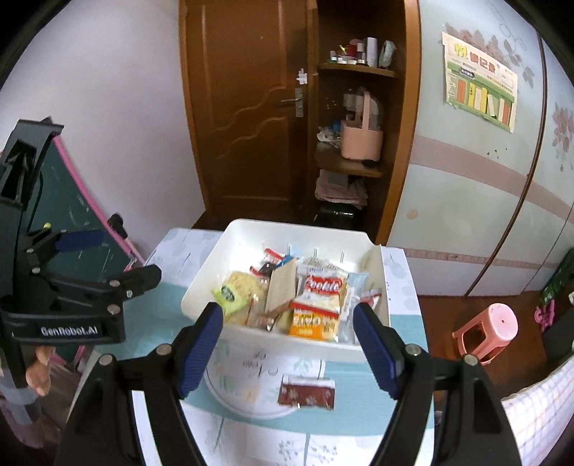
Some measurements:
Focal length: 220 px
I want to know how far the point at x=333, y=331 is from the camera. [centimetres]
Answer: 28.4 centimetres
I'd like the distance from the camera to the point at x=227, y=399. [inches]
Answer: 10.6 inches
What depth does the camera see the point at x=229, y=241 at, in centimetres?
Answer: 45.0 centimetres
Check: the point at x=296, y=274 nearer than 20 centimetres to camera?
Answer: no
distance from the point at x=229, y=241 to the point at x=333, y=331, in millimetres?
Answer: 281 millimetres
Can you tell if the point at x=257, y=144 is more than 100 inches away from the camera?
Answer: no
